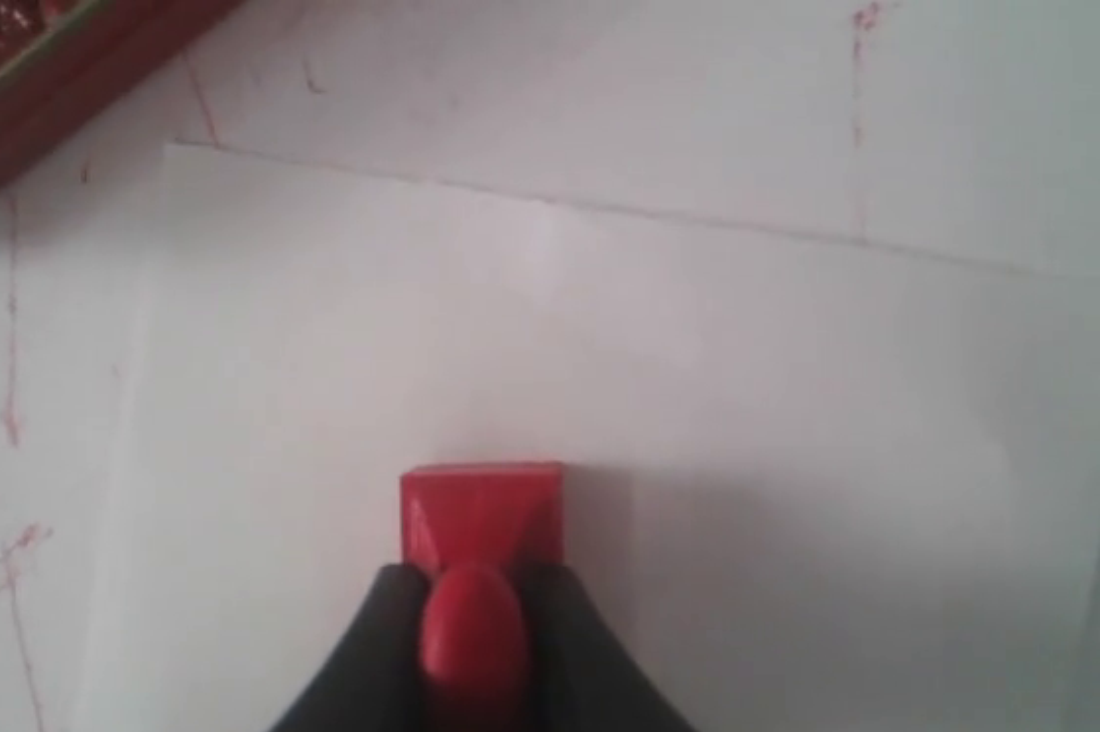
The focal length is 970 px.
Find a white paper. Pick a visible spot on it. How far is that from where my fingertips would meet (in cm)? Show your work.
Where the fingertips would meet: pixel (480, 706), depth: about 12.0 cm
White paper: pixel (831, 451), depth: about 13.3 cm
Forward = object depth - fingertip depth = 13.3 - 12.0 = 1.3 cm
Right of the fingertips: about 4.8 cm
Down from the fingertips: about -3.1 cm
Total distance = sqrt(forward^2 + right^2 + down^2) = sqrt(1.3^2 + 4.8^2 + (-3.1)^2) = 5.9 cm
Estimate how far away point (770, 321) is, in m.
0.133
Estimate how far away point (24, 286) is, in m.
0.149
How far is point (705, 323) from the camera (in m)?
0.135
